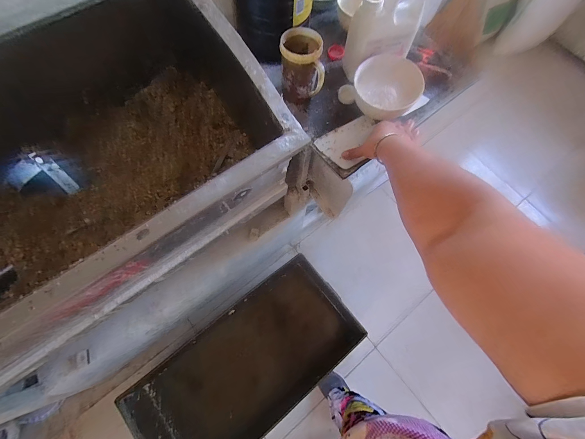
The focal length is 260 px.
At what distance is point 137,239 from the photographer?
34.9cm

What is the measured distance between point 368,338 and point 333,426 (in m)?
0.374

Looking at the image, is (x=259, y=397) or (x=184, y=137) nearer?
(x=184, y=137)

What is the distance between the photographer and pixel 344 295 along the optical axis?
129.0 centimetres

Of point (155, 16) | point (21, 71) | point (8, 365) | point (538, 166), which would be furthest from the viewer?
point (538, 166)

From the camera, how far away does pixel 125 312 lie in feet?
2.513

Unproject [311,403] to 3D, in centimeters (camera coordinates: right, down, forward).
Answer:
(7.8, 77.4, 110.4)

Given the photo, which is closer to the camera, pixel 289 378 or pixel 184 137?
pixel 184 137

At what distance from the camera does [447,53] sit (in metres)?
1.956

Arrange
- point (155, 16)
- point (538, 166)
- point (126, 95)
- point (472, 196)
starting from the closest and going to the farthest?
point (472, 196), point (155, 16), point (126, 95), point (538, 166)

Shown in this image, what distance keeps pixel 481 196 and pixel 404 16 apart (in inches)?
18.21

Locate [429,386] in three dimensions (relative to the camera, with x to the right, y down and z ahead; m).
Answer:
(0.574, 0.700, 1.101)

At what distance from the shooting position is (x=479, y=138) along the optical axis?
2.034m

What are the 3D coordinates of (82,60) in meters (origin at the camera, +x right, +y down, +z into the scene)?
(-0.524, -0.397, 0.657)

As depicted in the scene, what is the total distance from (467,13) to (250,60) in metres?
2.175

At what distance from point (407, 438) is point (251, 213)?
1.787ft

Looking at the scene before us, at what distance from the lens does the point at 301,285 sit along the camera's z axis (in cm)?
127.2

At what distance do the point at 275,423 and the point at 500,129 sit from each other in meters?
2.343

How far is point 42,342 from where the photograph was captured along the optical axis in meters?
0.501

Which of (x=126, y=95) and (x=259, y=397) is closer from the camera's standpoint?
(x=126, y=95)

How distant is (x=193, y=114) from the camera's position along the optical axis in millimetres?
644

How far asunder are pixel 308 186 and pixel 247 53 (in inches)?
17.14

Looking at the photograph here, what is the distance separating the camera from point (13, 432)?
0.944 m
